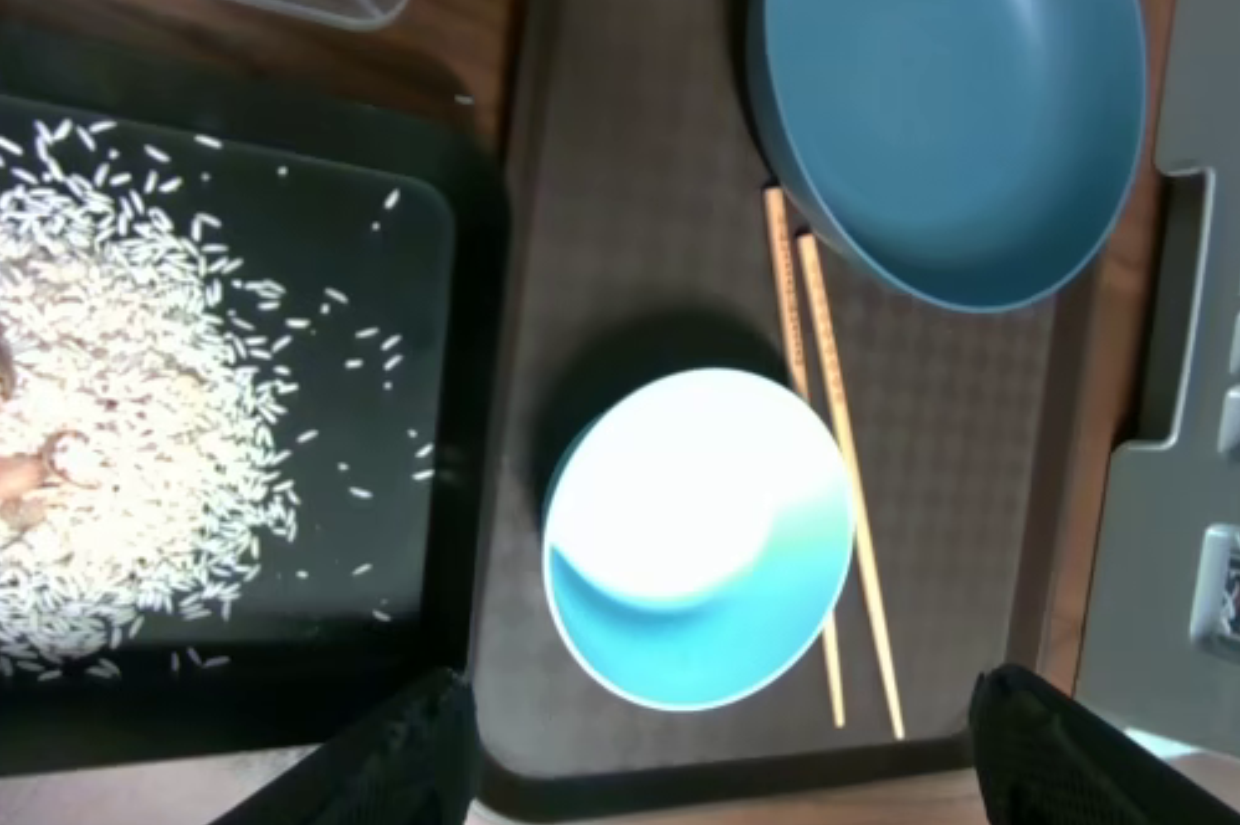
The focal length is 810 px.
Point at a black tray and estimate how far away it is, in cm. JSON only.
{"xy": [324, 659], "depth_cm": 27.0}
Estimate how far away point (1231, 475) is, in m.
0.40
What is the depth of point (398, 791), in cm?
8.0
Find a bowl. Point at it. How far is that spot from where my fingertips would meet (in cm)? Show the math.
Where the fingertips would meet: at (710, 709), depth ~ 9.5 cm
Bowl: at (699, 520), depth ~ 32.7 cm
Ahead = object depth - fingertip depth = 32.7 - 9.5 = 23.2 cm
Right of the fingertips ~ -0.7 cm
Down from the fingertips ~ 0.5 cm
Straight-line distance = sqrt(ahead**2 + right**2 + down**2) = sqrt(23.2**2 + (-0.7)**2 + 0.5**2) = 23.2 cm
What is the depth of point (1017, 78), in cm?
37.8
